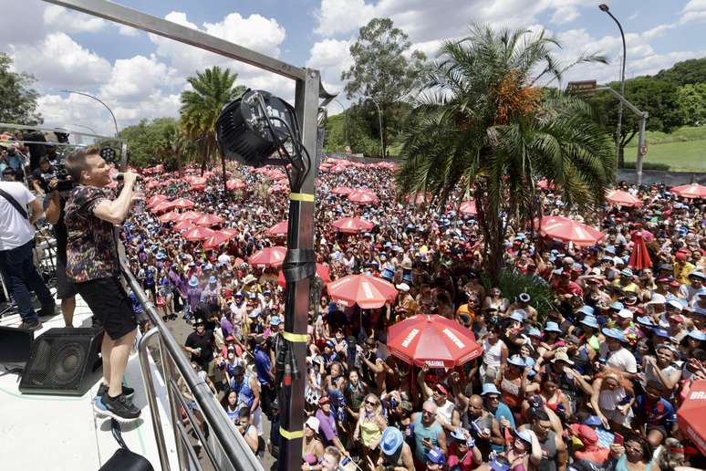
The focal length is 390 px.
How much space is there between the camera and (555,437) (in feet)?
14.1

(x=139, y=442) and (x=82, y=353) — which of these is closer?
(x=139, y=442)

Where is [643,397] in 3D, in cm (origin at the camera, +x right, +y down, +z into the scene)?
(374, 209, 507)

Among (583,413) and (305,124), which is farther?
(583,413)

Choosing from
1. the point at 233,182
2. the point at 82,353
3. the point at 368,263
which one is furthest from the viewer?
the point at 233,182

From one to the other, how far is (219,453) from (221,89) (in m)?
31.9

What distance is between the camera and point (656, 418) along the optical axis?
4754 mm

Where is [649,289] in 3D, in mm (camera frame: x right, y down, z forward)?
(5997, 1096, 7957)

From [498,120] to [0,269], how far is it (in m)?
8.46

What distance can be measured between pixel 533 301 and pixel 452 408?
4.51m

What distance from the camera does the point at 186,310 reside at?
35.2 ft

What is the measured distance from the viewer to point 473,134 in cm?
840

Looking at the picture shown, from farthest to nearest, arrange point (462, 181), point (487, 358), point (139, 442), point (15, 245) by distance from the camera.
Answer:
1. point (462, 181)
2. point (487, 358)
3. point (15, 245)
4. point (139, 442)

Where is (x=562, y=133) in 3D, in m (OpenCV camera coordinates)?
(4.25, -2.06, 7.99)

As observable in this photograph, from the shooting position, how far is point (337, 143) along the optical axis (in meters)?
69.1

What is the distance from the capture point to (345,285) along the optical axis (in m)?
7.58

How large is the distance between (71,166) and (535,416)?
4934 millimetres

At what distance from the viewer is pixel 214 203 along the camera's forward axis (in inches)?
1087

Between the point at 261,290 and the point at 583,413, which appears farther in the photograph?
the point at 261,290

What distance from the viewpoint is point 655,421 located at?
4.74m

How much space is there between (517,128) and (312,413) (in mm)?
6348

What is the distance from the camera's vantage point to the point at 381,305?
7070mm

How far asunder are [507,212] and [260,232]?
9881 mm
